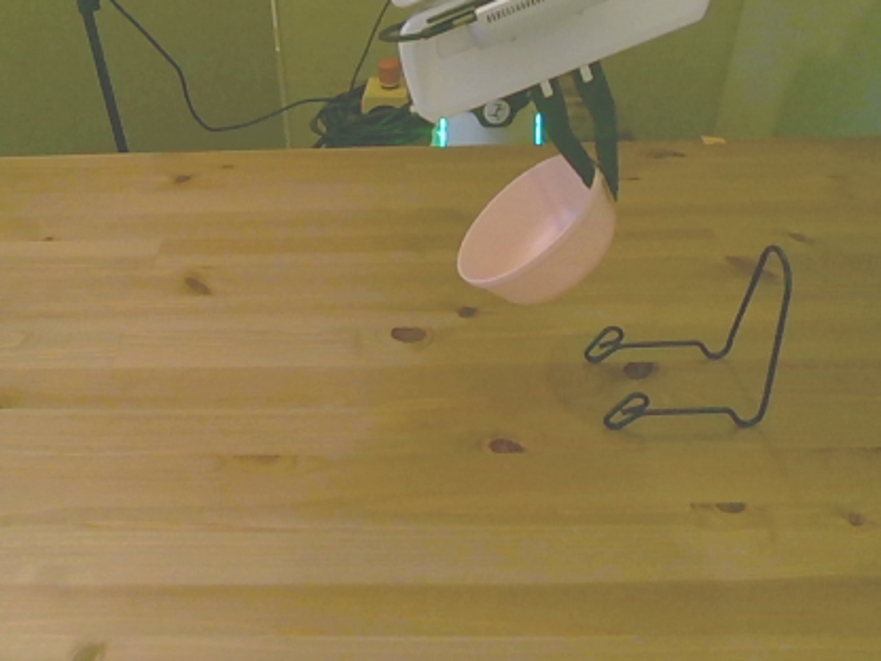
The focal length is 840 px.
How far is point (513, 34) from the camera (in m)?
0.54
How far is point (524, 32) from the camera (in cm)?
54.3
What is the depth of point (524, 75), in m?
0.55
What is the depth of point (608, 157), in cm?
56.9
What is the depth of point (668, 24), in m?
0.53
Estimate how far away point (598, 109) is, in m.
0.56
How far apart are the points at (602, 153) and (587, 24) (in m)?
0.09
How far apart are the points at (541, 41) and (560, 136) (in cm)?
6.7
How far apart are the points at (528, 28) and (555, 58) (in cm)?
2.6
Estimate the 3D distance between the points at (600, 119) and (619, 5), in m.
0.08
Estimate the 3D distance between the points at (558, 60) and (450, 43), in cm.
7.1
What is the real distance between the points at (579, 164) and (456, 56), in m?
0.11
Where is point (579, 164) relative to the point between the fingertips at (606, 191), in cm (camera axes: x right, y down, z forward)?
-2.3, -1.9, -1.5
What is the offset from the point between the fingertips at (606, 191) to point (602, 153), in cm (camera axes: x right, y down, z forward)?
-0.8, -2.5, -2.0
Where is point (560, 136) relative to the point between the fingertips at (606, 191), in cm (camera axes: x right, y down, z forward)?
-3.7, -3.7, -1.9
